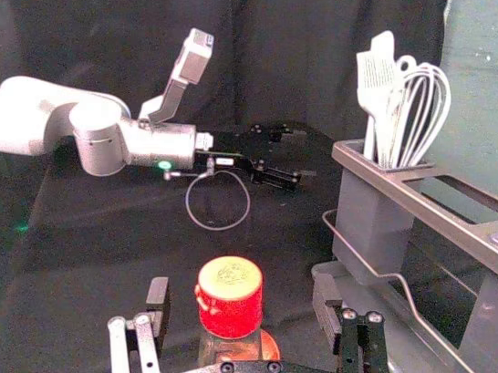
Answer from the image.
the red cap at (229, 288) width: 0.029 metres
